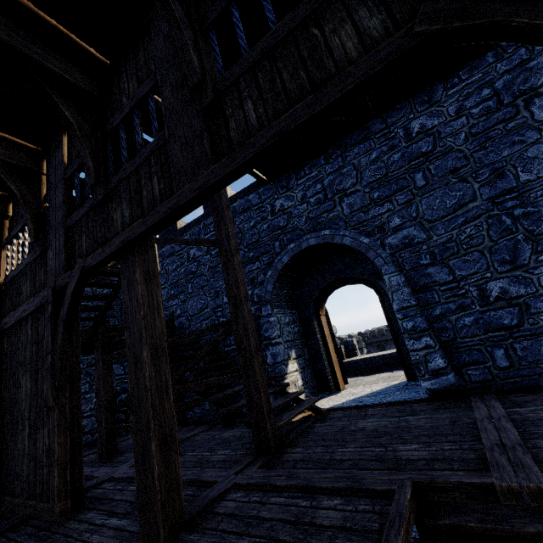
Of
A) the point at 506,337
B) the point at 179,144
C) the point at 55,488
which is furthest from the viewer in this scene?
the point at 506,337

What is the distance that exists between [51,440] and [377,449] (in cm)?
422

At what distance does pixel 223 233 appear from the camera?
5129 mm

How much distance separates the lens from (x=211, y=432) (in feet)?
21.1

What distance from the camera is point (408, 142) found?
572 cm

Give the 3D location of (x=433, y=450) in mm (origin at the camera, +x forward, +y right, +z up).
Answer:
(3080, 1834, -2036)

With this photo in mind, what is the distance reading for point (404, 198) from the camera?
564cm

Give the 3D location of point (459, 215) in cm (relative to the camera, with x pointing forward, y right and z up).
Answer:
(508, 352, 104)

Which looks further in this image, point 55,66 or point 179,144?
point 55,66

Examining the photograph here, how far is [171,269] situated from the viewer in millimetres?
9523

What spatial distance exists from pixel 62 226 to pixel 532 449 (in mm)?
6456

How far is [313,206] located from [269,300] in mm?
2630

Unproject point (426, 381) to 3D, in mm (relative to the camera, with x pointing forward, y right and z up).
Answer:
(4840, 2760, -1959)

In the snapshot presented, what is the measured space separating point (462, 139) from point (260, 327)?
236 inches

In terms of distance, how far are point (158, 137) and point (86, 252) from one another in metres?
1.91

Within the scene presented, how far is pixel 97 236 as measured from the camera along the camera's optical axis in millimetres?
3648

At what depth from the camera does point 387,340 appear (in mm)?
61656

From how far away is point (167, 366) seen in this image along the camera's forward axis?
3.08 meters

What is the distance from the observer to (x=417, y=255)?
5375 millimetres

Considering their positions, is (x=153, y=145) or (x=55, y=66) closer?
(x=153, y=145)

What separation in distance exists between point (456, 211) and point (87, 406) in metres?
11.2

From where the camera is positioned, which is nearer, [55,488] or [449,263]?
[55,488]

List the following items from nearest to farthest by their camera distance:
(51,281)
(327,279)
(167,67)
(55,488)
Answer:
(167,67) → (55,488) → (51,281) → (327,279)
